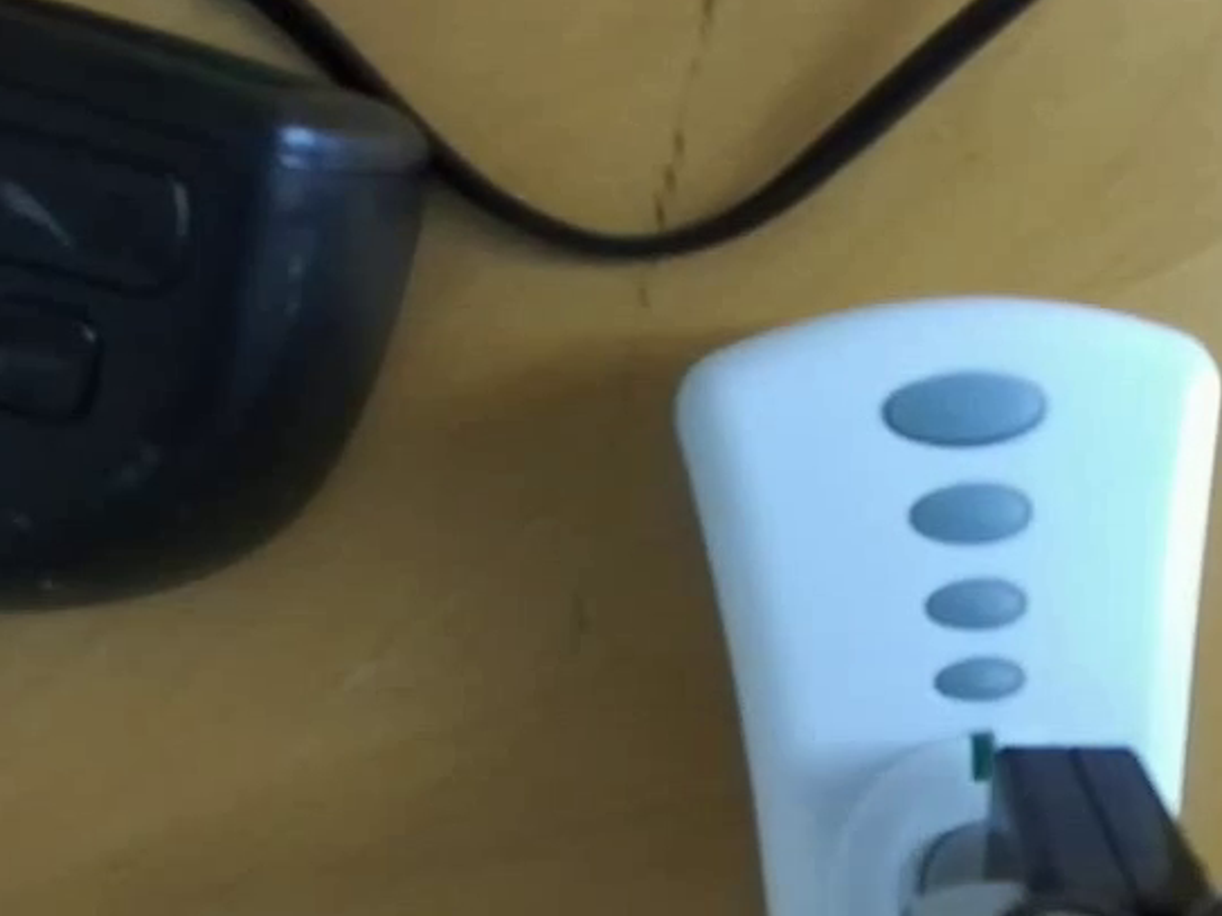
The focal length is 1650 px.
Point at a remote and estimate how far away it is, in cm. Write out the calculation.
Position in the image: (833, 550)
Edge pixels: (730, 661), (1200, 575)
Size in pixels = sqrt((1200 - 730)^2 + (661 - 575)^2) = 478 px
Real size ≈ 5.4 cm
Distance = focal length * real size / size in pixels = 1650 * 5.4 / 478 = 18.6 cm
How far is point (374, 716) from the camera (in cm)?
21.0
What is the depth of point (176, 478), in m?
0.17
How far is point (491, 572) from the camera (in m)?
0.21
